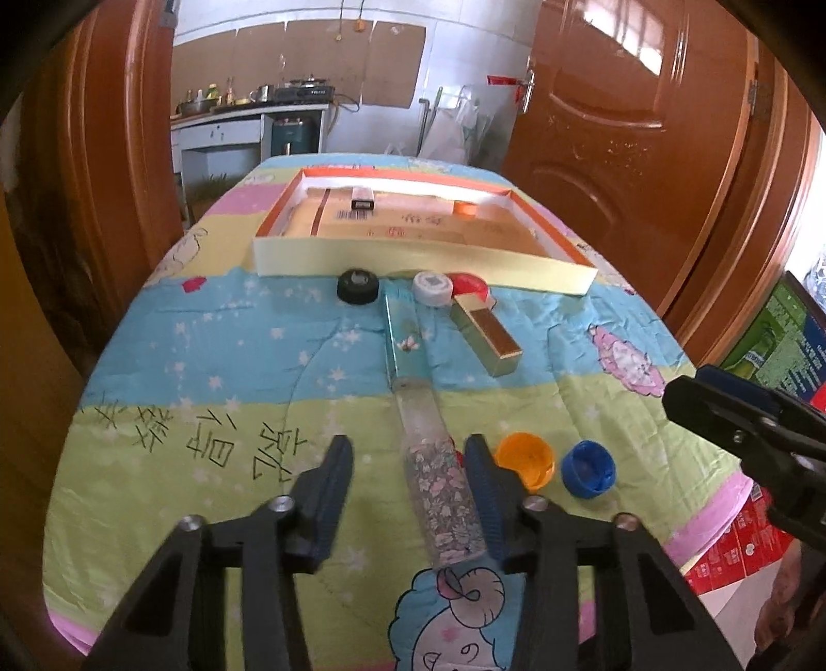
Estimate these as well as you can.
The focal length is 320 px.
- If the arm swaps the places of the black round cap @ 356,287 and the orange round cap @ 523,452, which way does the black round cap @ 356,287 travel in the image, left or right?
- Right
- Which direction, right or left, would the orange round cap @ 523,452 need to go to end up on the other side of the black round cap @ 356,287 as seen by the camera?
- Left
